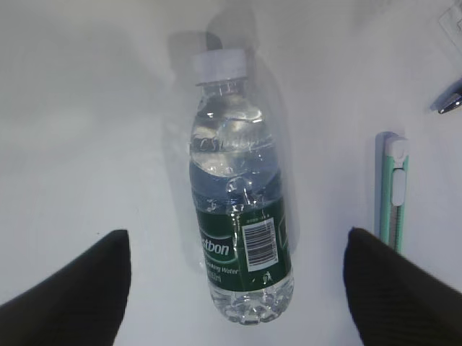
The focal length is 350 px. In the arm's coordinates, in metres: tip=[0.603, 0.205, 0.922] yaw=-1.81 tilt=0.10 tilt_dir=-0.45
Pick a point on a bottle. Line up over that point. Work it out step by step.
Bottle: at (234, 172)
Going straight down, the gripper lands at: (233, 174)
Error right in the image ≈ 0.001 m
Error up in the image ≈ 0.001 m
Image right, in the arm's axes = (cos(yaw), sin(yaw)) = (cos(-1.81), sin(-1.81)) = (-0.237, -0.972)
Image up, in the arm's axes = (-sin(yaw), cos(yaw)) = (0.972, -0.237)
Move = error right · image right + error up · image up = 0.001 · (-0.237, -0.972) + 0.001 · (0.972, -0.237) = (0.001, -0.001) m
New position = tip + move = (0.603, 0.205) + (0.001, -0.001) = (0.604, 0.204) m
Distance to move = √(0.001² + (-0.001)²) = 0.001 m
Lined up to begin with (within 0.02 m)? 0.001 < 0.02, so yes
